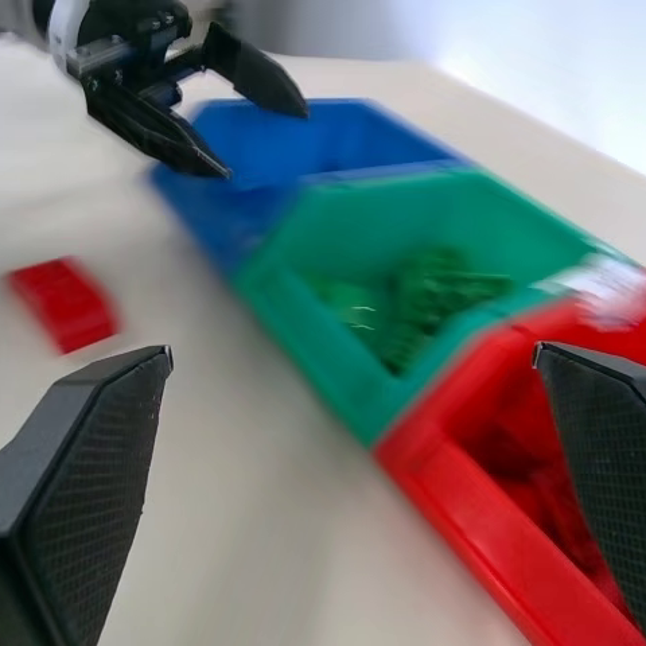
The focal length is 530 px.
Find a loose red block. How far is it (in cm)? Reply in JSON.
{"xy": [62, 304], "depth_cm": 25.7}
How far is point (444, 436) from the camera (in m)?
0.202
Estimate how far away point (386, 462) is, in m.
0.215
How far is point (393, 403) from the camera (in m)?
0.216
